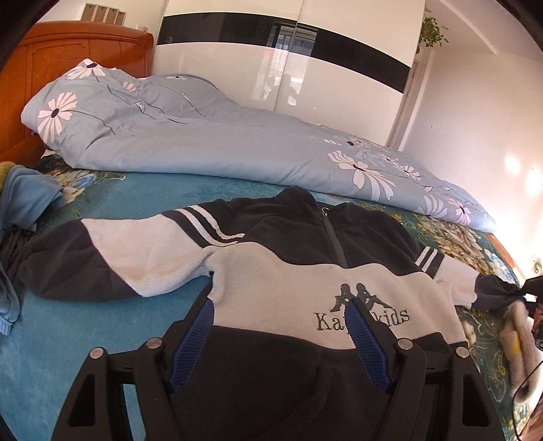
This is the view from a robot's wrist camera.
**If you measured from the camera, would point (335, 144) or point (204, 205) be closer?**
That's point (204, 205).

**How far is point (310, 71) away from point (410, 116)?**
That's roughly 2.377 m.

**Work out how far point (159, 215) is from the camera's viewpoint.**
That's 0.306 m.

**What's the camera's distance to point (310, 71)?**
The depth is 1.386 m.

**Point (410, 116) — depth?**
Close to 2.682 m.

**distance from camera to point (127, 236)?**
Its depth is about 0.263 m.

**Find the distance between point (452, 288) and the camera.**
Approximately 0.247 m.

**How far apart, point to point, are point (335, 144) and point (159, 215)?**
Best guess: 0.674 m.

